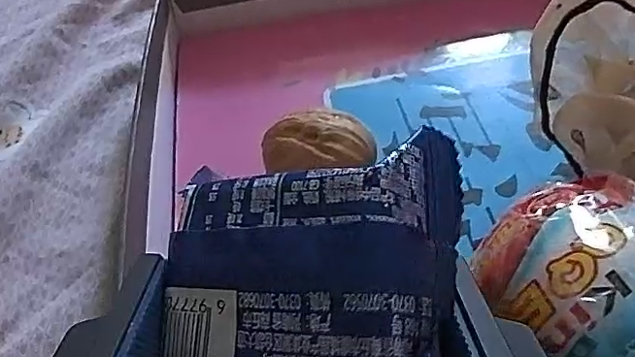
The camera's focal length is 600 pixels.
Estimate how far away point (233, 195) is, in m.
0.115
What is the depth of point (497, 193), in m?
0.183
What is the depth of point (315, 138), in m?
0.176
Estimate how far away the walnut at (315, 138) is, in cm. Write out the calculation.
True size ≈ 3.4 cm
Opposite edges: (260, 142), (372, 135)
Apparent size = sqrt((372 - 260)^2 + (142 - 135)^2) = 112 px
Depth = focal length * true size / apparent size = 600 * 3.4 / 112 = 18.2 cm
